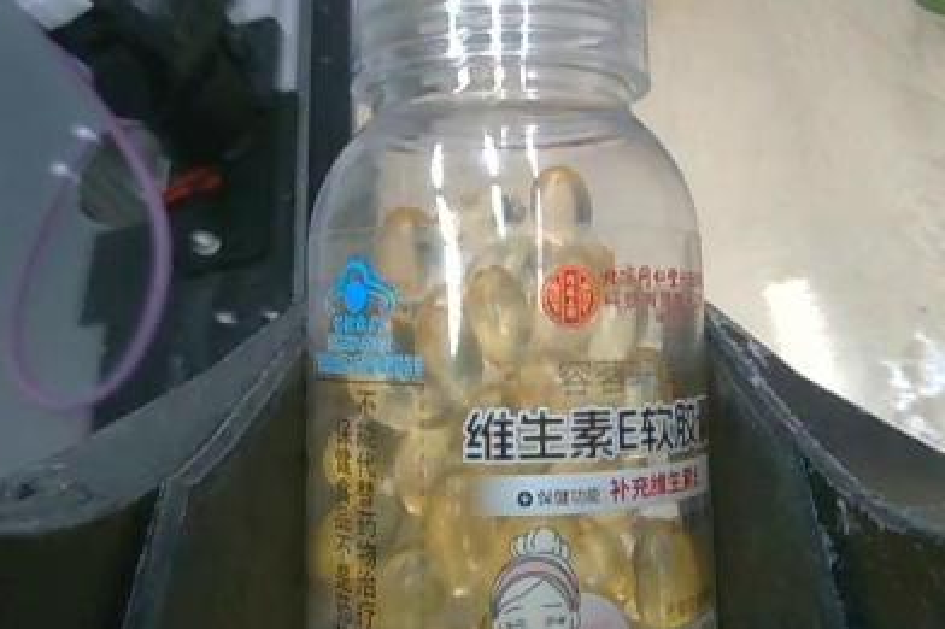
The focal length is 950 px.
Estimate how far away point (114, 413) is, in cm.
50.1
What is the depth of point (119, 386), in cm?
50.8
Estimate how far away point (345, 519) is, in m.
0.102
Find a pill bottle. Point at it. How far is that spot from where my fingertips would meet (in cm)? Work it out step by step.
Where the fingertips would meet: at (511, 317), depth ≈ 14.9 cm
Pill bottle: at (514, 560), depth ≈ 9.5 cm
Ahead = object depth - fingertip depth = 9.5 - 14.9 = -5.4 cm
Right of the fingertips ≈ 0.1 cm
Down from the fingertips ≈ 1.8 cm
Distance = sqrt(ahead^2 + right^2 + down^2) = sqrt((-5.4)^2 + 0.1^2 + 1.8^2) = 5.7 cm
